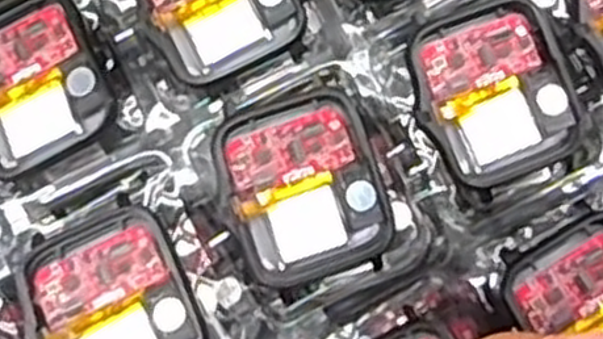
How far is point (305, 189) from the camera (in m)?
0.227
